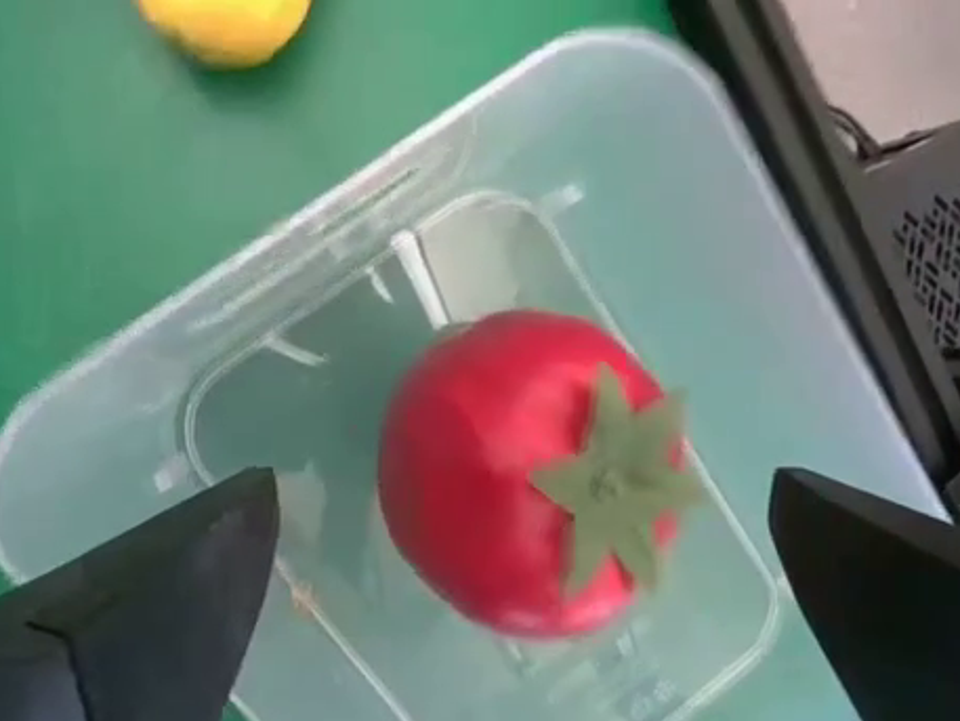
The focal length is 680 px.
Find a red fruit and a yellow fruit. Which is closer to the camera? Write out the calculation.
Red fruit: pixel (530, 410), depth ≈ 12.3 cm
Yellow fruit: pixel (236, 34), depth ≈ 14.6 cm
Compare the depths: 12.3 < 14.6
Answer: red fruit
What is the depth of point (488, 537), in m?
0.123
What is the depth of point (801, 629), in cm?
22.2
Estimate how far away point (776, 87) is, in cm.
19.4
